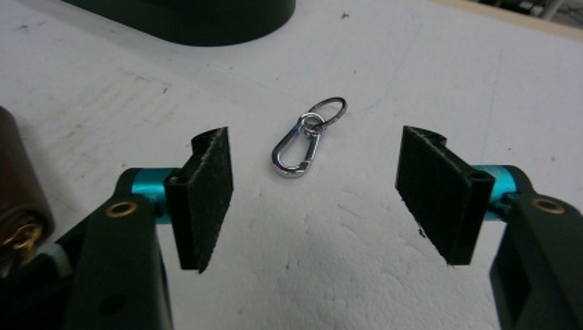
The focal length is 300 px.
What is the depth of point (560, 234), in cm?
6.1
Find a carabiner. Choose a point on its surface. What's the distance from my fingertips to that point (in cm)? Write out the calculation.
Where the fingertips would meet: pixel (314, 182), depth: about 11.2 cm
Carabiner: pixel (292, 172), depth: about 16.7 cm
Ahead = object depth - fingertip depth = 16.7 - 11.2 = 5.5 cm
Right of the fingertips: about -0.8 cm
Down from the fingertips: about -0.2 cm
Total distance = sqrt(ahead^2 + right^2 + down^2) = sqrt(5.5^2 + (-0.8)^2 + (-0.2)^2) = 5.6 cm
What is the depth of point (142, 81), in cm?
21.6
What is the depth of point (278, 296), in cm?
13.0
